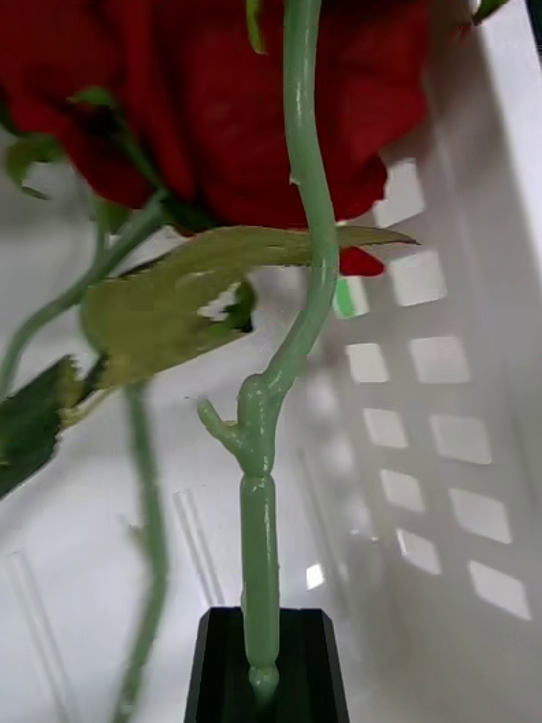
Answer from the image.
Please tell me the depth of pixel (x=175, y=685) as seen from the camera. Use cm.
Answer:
19cm
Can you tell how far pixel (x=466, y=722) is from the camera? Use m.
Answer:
0.19m
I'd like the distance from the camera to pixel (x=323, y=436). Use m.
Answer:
0.21m
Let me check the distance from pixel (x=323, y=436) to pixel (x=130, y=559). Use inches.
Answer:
3in
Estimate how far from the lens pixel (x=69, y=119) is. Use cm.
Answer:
13cm
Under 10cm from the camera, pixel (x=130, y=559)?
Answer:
no
